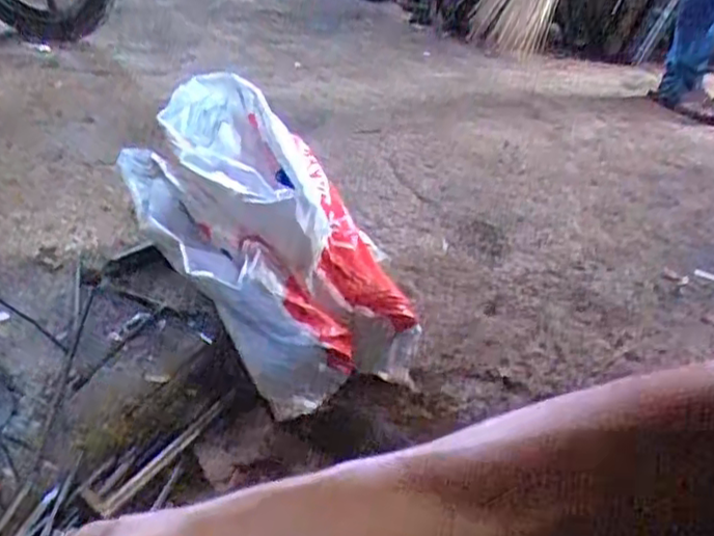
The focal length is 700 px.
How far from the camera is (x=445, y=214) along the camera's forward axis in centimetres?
125.2

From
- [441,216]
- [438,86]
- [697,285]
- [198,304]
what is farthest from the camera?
[438,86]

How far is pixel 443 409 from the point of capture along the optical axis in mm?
813

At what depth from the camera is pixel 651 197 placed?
4.535 ft

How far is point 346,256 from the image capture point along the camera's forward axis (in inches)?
30.79

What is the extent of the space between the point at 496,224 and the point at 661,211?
35.7 cm

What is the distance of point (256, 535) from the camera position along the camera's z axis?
13.37 inches

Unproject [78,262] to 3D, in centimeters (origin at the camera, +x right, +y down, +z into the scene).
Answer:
(-40.2, -0.8, 98.9)

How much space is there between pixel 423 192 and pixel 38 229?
0.681 m

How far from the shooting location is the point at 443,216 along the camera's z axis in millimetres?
1238

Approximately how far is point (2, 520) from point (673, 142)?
152.6cm

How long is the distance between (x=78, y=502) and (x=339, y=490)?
0.349m

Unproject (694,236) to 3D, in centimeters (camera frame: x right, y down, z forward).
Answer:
(59.7, -5.6, 125.4)

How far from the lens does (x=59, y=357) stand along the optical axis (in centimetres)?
80.1

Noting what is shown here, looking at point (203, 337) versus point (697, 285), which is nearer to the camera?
point (203, 337)

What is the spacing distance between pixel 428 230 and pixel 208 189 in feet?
1.574

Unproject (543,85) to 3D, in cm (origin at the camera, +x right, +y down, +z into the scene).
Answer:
(49.9, -48.8, 188.4)

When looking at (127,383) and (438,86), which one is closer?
(127,383)

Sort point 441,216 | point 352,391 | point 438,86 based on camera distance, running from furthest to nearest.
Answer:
point 438,86
point 441,216
point 352,391

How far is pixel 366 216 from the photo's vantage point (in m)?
1.222

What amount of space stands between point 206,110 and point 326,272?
417mm

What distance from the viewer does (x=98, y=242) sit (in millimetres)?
1038

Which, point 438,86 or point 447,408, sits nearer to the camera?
point 447,408
